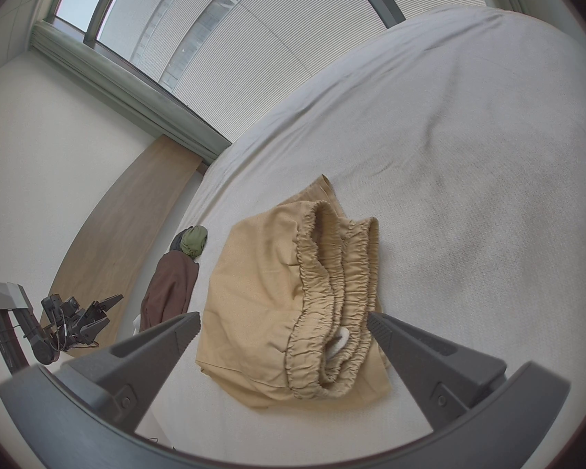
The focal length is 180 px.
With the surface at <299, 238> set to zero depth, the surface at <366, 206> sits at 2.5 cm.
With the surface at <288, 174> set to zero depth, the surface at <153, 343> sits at -29.0 cm.
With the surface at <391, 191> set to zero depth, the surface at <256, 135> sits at 59.3 cm.
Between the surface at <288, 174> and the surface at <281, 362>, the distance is 31.0 cm.
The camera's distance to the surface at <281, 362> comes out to 10.9 cm.
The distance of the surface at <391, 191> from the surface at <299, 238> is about 11.0 cm.
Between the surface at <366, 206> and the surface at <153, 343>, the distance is 20.5 cm.
